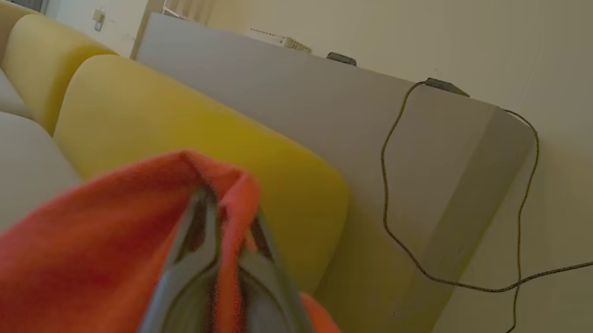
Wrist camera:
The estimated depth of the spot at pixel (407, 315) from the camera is 0.931 m.
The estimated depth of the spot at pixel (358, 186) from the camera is 0.967 m.
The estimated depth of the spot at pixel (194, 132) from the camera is 0.924 m.
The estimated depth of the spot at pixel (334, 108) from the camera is 1.057 m.
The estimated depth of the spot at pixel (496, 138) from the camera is 0.880 m.
